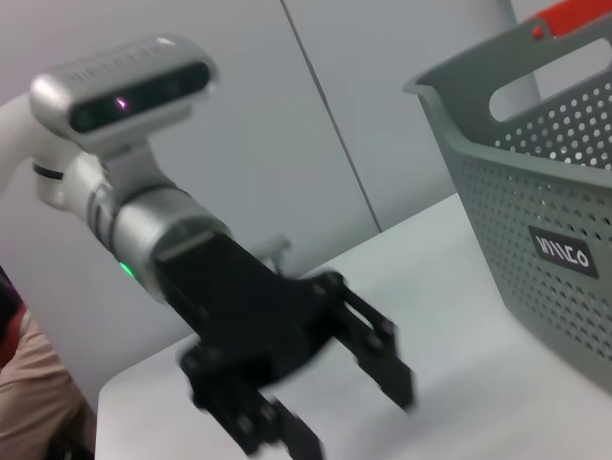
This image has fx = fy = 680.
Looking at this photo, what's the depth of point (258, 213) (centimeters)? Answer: 80.5 cm
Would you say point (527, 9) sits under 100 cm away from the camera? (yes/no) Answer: yes
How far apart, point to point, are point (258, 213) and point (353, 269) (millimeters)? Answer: 138 mm
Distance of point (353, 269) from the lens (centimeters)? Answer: 75.1 cm
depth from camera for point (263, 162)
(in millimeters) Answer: 794 mm
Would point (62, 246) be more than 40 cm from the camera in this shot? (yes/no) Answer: yes
